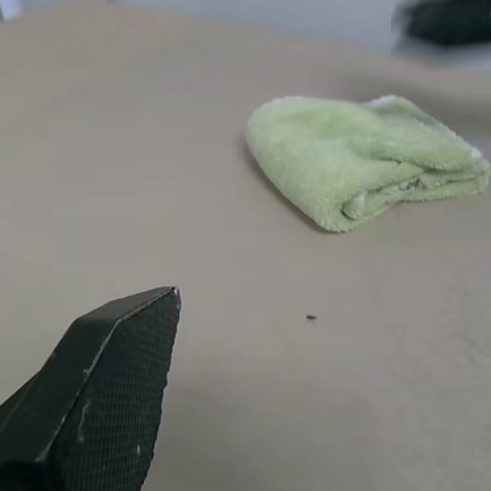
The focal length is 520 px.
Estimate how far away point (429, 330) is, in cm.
28.9
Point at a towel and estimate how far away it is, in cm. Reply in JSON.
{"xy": [359, 164], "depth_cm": 34.6}
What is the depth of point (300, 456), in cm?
22.4
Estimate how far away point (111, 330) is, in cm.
7.3
